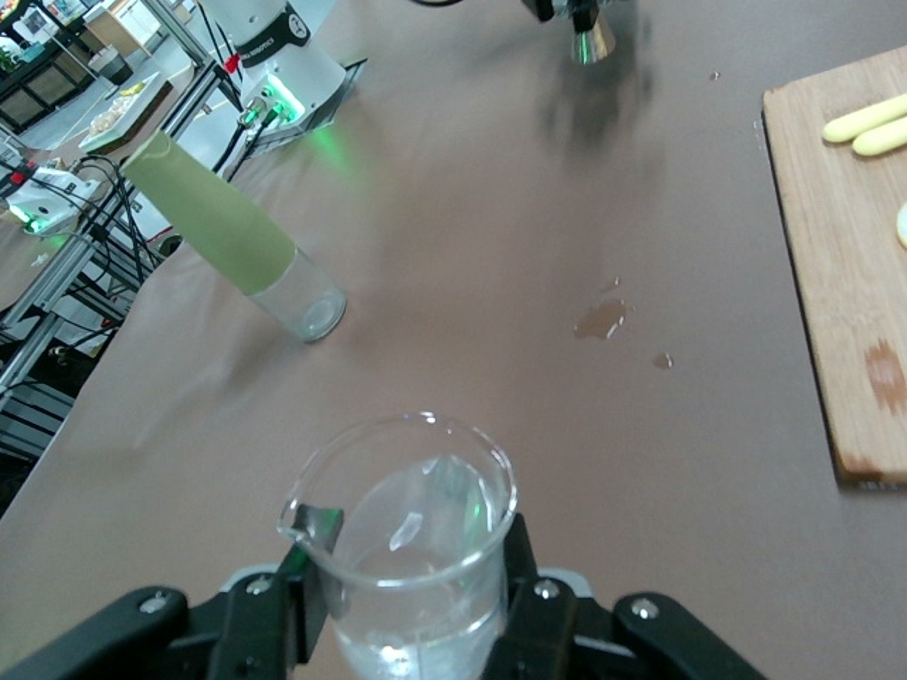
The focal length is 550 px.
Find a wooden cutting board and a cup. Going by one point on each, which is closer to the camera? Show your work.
Wooden cutting board: at (842, 199), depth: about 35.5 cm
Cup: at (417, 488), depth: about 17.3 cm
Comparison: 17.3 < 35.5
Closer: cup
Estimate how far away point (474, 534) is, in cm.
15.4
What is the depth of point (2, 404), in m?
1.27
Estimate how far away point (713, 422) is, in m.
0.33
